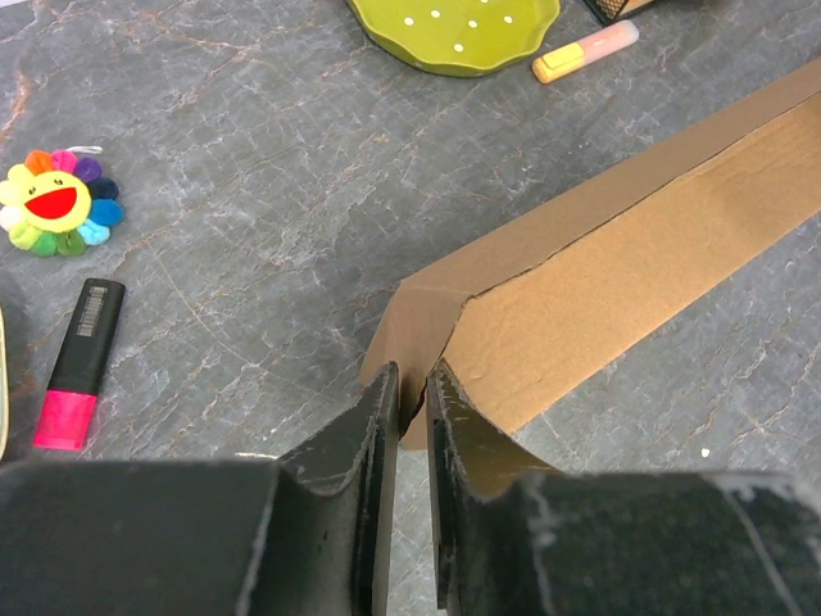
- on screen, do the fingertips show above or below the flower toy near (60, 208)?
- Below.
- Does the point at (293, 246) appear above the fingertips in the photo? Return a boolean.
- True.
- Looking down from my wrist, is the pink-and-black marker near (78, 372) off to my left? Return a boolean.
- True
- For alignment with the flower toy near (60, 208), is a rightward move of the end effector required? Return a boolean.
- False
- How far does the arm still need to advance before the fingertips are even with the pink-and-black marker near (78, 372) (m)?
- Approximately 0.081 m.
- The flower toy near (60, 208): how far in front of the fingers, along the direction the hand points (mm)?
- Approximately 174 mm.
